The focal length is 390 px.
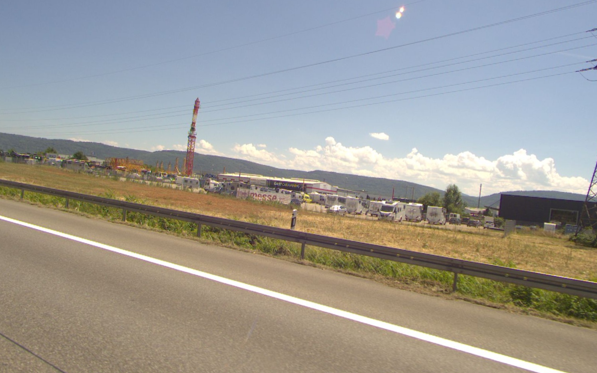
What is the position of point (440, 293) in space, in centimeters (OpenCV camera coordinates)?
(307, 222, 839)

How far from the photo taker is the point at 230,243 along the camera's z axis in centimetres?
1226

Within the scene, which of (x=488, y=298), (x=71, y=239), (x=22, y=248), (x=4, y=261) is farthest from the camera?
(x=71, y=239)

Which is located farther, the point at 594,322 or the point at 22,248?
the point at 594,322

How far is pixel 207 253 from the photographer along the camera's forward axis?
9883 mm

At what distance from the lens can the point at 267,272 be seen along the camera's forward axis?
26.9ft

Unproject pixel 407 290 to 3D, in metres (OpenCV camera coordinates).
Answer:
(2.31, 2.13, 8.23)

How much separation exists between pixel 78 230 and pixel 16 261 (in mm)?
4749

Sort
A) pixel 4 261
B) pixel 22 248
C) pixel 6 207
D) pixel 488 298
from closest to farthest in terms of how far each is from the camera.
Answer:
pixel 4 261, pixel 22 248, pixel 488 298, pixel 6 207

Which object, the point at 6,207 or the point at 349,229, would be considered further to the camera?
the point at 349,229

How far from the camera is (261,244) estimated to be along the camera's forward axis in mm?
14000

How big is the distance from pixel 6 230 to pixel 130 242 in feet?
9.18

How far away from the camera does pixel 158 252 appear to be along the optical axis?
907 centimetres

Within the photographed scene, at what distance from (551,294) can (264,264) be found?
6.83m

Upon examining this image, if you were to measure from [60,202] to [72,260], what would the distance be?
15707mm

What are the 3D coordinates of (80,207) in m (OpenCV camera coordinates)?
(-10.78, 0.99, 19.58)

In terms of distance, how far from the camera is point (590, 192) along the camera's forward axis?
5088cm

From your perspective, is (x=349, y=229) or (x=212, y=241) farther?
(x=349, y=229)

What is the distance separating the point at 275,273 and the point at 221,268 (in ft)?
3.63

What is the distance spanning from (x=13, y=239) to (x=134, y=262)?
9.86 ft

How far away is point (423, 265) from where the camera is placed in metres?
8.96

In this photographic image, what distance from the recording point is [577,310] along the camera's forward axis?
8757 millimetres

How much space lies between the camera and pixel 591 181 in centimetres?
5088
